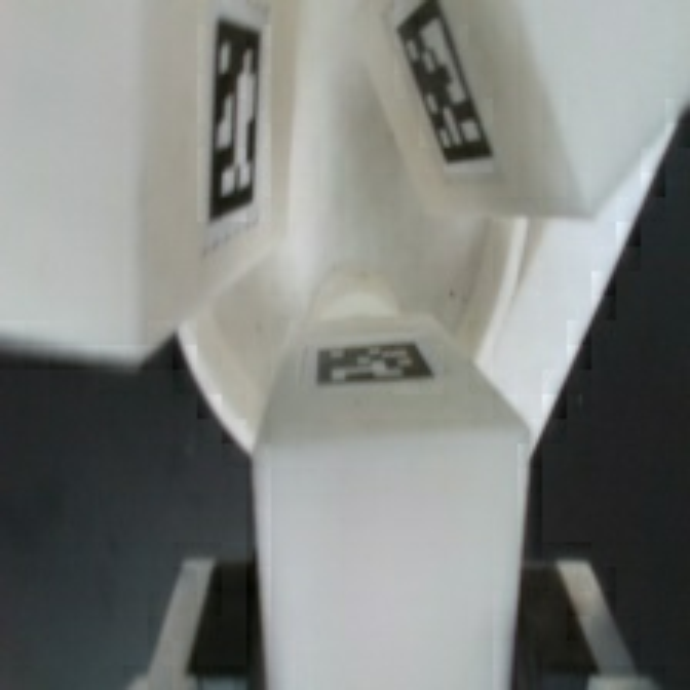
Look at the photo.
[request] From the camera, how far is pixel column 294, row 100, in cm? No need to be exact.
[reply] Pixel column 294, row 100 sits about 15 centimetres away.
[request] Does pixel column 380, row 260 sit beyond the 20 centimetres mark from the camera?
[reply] No.
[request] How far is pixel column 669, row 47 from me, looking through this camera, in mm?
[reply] Roughly 67 millimetres from the viewpoint.
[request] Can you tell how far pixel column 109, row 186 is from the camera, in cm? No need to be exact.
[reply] Around 7 centimetres.
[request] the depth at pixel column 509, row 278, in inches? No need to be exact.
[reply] About 6 inches from the camera.
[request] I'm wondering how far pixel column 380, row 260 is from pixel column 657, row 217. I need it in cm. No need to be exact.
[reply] ~9 centimetres
